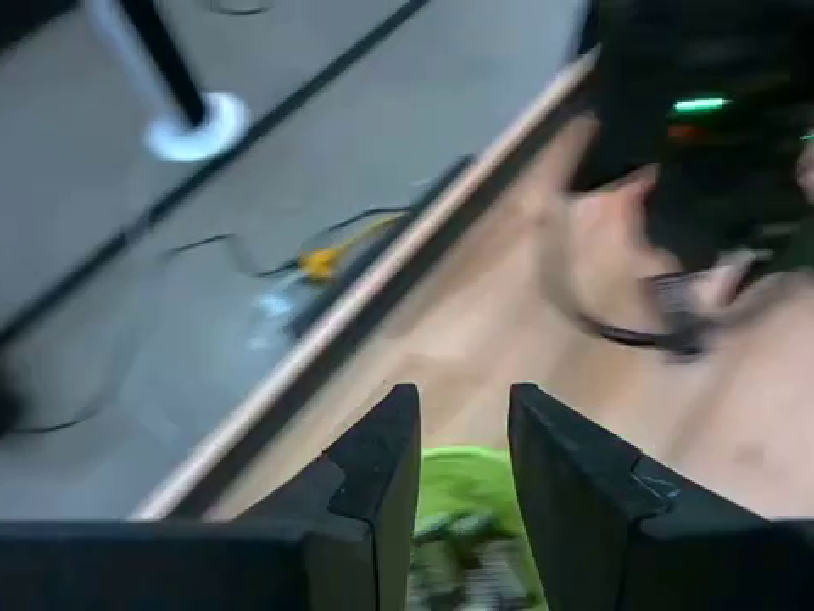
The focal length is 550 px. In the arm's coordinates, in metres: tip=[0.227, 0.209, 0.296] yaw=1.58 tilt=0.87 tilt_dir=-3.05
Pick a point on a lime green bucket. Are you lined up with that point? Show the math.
Lime green bucket: pixel (465, 484)
Going straight down, the gripper lands at: (476, 554)
Gap right in the picture ≈ -0.005 m
Gap up in the picture ≈ 0.036 m
Picture right, in the arm's axes = (cos(yaw), sin(yaw)) = (cos(1.58), sin(1.58)) = (-0.009, 1.000)
Picture up, in the arm's axes = (-sin(yaw), cos(yaw)) = (-1.000, -0.009)
Move = gap right × picture right + gap up × picture up = -0.005 × (-0.009, 1.000) + 0.036 × (-1.000, -0.009) = (-0.036, -0.005) m
Goal = tip + move = (0.227, 0.209) + (-0.036, -0.005) = (0.191, 0.204) m
Length of the move = √((-0.036)² + (-0.005)²) = 0.036 m
Lined up (within 0.02 m)? 0.036 ≥ 0.02, so no
